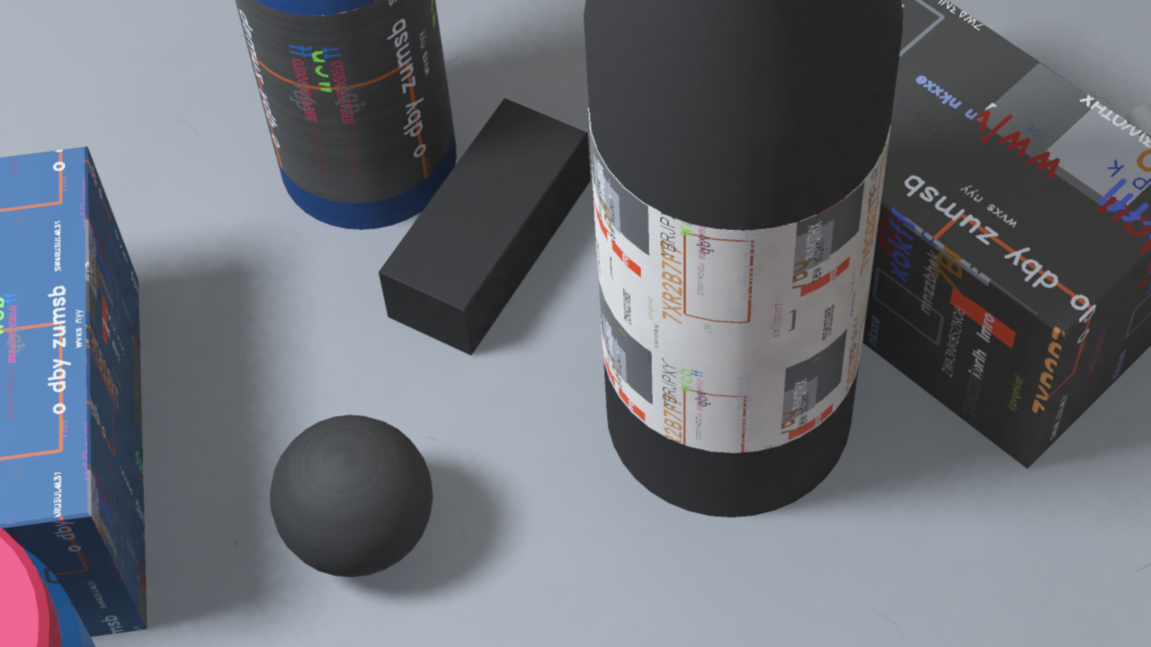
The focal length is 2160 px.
depth of the block seen at (x=486, y=226)
[A] 88.2 in [B] 39.9 in [C] 59.3 in [D] 26.8 in
Answer:
[D] 26.8 in
depth of the spot at (x=336, y=517)
[A] 24.0 in [B] 16.0 in
Answer:
[A] 24.0 in
depth of the ball seen at (x=351, y=496)
[A] 24.0 in [B] 7.4 in [C] 13.3 in [D] 43.3 in
Answer:
[A] 24.0 in
